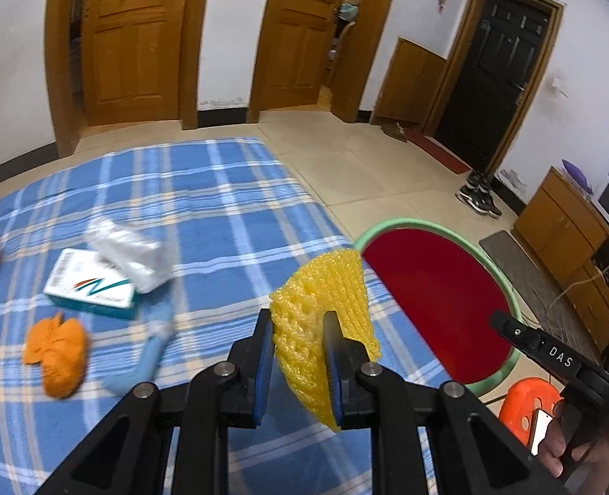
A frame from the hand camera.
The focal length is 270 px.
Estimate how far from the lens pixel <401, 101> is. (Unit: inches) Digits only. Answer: 85.6
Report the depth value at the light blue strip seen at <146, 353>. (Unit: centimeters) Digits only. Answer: 14.6
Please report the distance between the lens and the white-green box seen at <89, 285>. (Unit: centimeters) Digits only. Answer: 15.6
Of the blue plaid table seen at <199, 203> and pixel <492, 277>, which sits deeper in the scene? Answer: pixel <492, 277>
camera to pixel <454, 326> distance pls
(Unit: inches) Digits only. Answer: 15.2
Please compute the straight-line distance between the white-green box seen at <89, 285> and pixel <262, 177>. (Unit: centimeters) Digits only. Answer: 23.1
